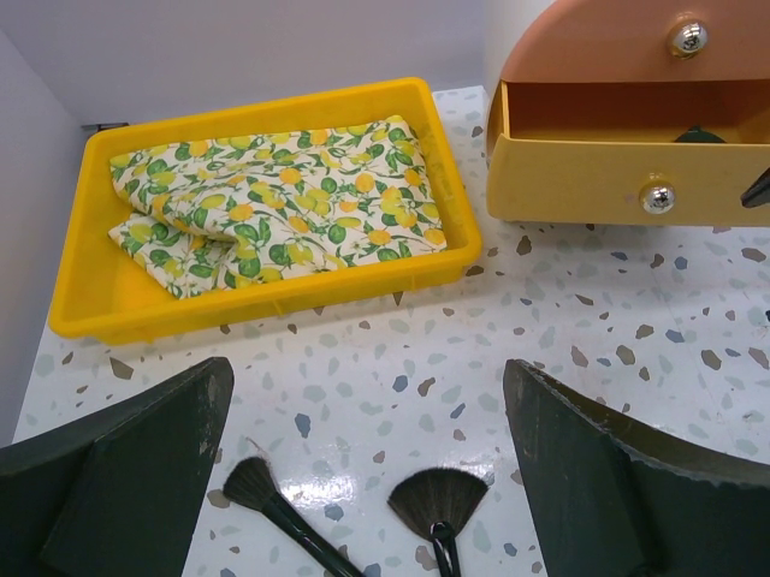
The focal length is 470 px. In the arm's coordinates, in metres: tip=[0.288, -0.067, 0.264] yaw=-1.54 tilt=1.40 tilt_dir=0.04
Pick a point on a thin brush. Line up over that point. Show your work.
Thin brush: pixel (437, 499)
Where the gripper would land: (404, 492)
Error right in the picture ≈ 0.024 m
Error up in the picture ≈ -0.006 m
Picture right, in the arm's axes = (cos(yaw), sin(yaw)) = (cos(-1.54), sin(-1.54)) = (0.031, -1.000)
Picture up, in the arm's axes = (-sin(yaw), cos(yaw)) = (1.000, 0.031)
Move = error right * picture right + error up * picture up = 0.024 * (0.031, -1.000) + (-0.006) * (1.000, 0.031) = (-0.005, -0.024) m
Target = tip + move = (0.288, -0.067) + (-0.005, -0.024) = (0.283, -0.091) m
Length of the move = sqrt((-0.005)^2 + (-0.024)^2) = 0.025 m
Lined up before moving (within 0.02 m)? 0.025 >= 0.02, so no
